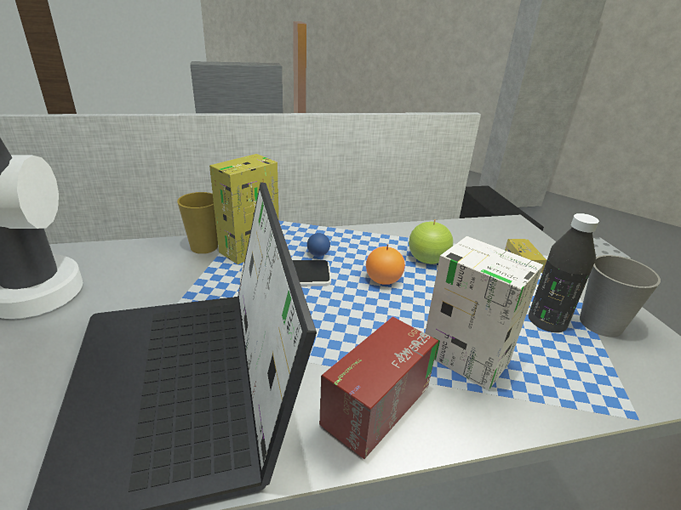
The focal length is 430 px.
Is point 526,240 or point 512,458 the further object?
point 526,240

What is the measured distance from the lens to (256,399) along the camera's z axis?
465 millimetres

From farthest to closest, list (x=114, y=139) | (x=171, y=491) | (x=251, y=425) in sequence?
(x=114, y=139)
(x=251, y=425)
(x=171, y=491)

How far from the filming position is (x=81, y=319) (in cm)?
61.6

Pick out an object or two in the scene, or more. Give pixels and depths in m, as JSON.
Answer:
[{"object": "laptop", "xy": [184, 393], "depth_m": 0.497}, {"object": "cup", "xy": [615, 297], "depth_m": 0.600}, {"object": "box", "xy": [479, 308], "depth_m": 0.503}]

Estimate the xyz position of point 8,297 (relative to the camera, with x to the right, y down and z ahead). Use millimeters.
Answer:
(-454, 58, 595)

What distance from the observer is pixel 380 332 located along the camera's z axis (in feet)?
1.653

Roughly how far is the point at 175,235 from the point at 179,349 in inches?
24.89

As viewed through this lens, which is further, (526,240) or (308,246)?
(526,240)

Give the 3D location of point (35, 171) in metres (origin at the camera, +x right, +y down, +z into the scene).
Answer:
(-0.402, -0.110, 0.572)

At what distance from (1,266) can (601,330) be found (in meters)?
0.852

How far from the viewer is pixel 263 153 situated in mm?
1067

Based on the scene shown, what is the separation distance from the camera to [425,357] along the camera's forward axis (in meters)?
0.483

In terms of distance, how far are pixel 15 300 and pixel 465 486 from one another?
1.255 metres

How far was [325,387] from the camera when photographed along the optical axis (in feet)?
1.467

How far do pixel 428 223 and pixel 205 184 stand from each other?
23.12 inches

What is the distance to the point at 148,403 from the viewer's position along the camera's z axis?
18.99 inches

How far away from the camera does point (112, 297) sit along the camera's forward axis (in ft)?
2.169
